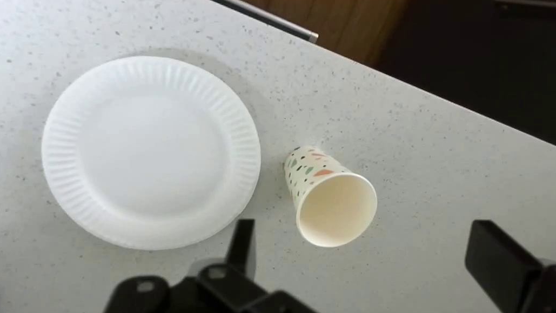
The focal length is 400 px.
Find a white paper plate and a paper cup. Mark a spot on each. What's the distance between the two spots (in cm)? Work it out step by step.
White paper plate: at (153, 152), depth ≈ 42.3 cm
Paper cup: at (337, 210), depth ≈ 42.6 cm
Difference across the image ≈ 20.7 cm
Depth difference = 42.6 - 42.3 = 0.3 cm
Total distance = √(difference across the image² + depth difference²) = √(20.7² + 0.3²) = 20.7 cm
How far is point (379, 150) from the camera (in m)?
0.503
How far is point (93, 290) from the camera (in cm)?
48.9
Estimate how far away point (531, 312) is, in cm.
9.3
